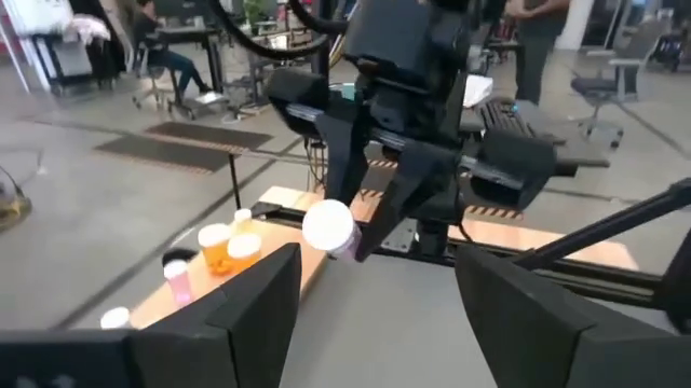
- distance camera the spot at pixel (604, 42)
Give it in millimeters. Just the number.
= 4260
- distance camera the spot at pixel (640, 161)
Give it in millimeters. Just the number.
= 2942
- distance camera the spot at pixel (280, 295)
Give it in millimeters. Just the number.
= 82
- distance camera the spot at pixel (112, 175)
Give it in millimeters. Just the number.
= 2778
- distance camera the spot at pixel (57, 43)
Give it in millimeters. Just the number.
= 4413
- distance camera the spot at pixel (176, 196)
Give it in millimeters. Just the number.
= 2498
